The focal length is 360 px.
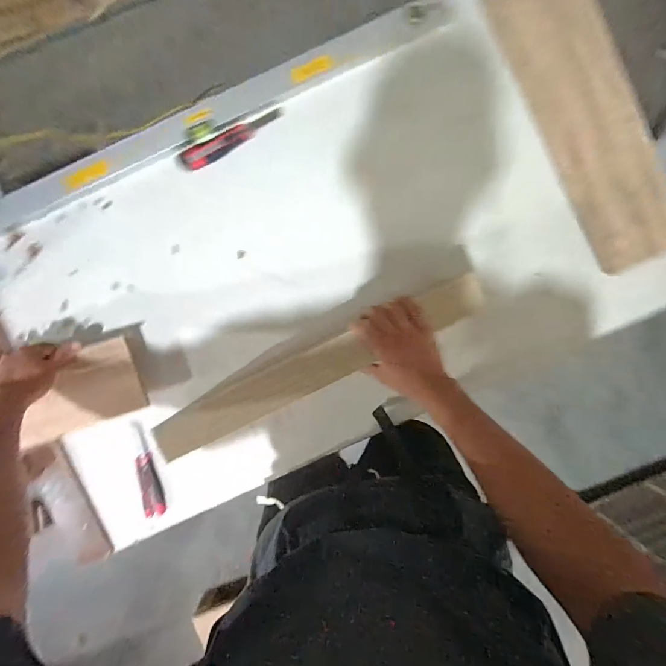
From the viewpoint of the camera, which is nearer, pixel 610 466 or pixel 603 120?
pixel 603 120

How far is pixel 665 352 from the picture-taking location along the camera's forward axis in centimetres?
154.9

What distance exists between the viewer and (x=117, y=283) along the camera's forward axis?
68.5cm

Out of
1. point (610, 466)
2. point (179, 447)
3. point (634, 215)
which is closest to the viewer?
point (179, 447)

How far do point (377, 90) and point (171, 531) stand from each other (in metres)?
1.971

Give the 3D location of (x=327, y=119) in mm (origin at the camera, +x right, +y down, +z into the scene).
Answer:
(-11, -427, 711)

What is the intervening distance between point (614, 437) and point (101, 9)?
3104mm

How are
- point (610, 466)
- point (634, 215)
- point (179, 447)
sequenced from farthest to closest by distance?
1. point (610, 466)
2. point (634, 215)
3. point (179, 447)

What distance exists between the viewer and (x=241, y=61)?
195.7 cm

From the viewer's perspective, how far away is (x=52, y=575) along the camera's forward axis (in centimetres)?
148.0

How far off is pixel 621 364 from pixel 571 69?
1394mm

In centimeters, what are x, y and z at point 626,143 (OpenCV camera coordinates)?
(50.4, -32.6, 61.1)

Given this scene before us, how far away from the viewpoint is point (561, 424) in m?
1.678

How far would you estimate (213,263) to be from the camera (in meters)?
0.691

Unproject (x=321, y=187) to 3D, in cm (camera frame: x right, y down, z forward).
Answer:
(-2.4, -30.6, 75.1)

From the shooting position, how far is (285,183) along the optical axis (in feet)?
2.376

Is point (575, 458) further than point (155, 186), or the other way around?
point (575, 458)

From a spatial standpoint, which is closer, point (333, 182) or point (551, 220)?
point (551, 220)

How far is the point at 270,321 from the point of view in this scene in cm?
60.0

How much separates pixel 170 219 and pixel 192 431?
0.398 m

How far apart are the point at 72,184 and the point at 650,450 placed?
2327mm

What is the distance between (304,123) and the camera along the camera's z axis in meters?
0.701

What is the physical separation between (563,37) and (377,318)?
22.20 inches
